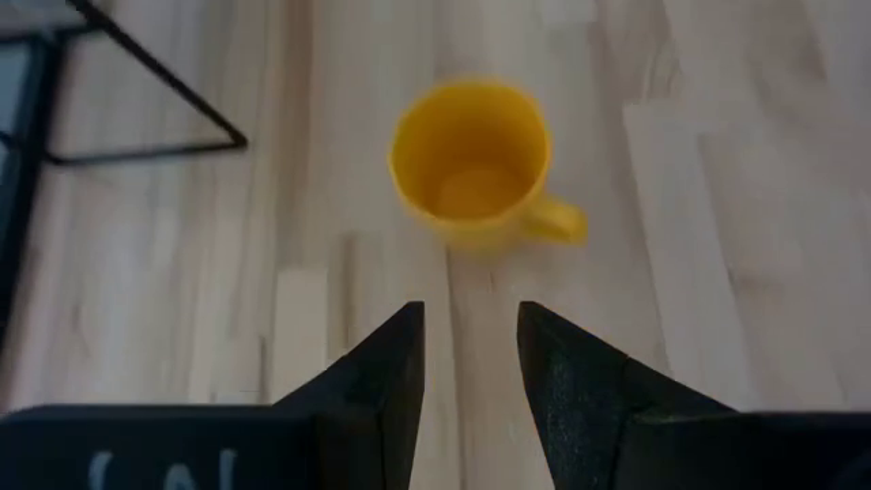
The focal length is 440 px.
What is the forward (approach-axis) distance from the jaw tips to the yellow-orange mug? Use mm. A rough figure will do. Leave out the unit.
212

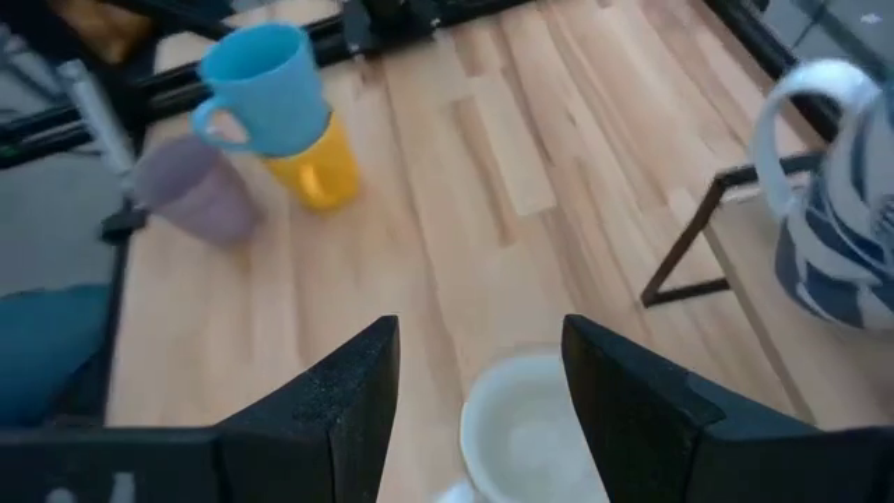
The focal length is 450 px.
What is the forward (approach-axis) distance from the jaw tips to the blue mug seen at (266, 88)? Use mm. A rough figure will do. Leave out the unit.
276

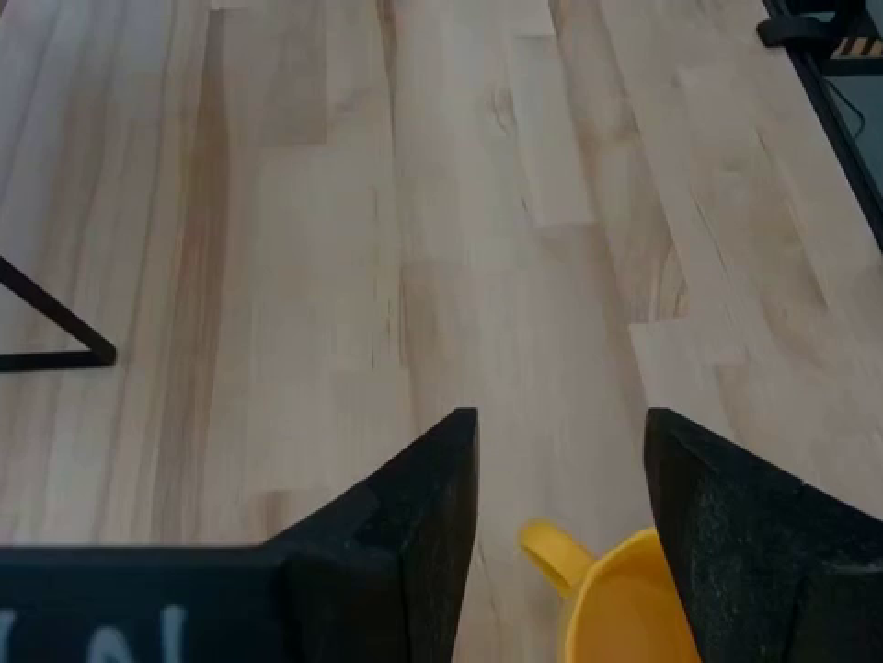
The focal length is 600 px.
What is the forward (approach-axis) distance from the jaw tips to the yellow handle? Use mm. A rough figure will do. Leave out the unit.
100

